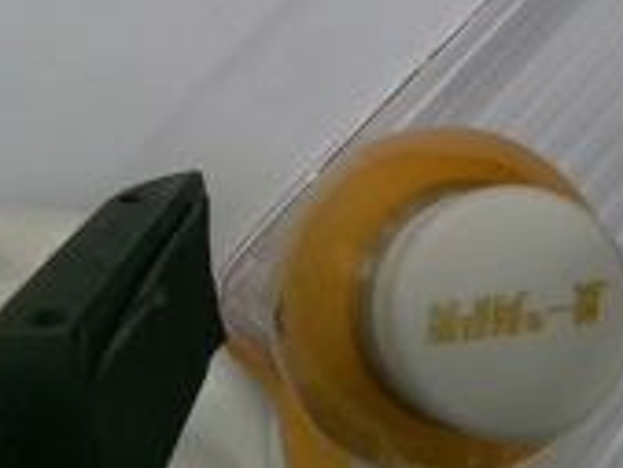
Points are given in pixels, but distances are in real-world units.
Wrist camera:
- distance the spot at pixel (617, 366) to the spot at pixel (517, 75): 0.189 meters
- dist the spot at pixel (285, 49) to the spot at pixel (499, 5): 0.074 meters
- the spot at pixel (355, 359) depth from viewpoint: 0.113 meters
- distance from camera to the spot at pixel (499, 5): 0.263 meters
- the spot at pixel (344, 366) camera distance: 0.115 meters
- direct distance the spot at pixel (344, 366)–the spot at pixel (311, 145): 0.152 meters
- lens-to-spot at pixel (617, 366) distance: 0.089 meters
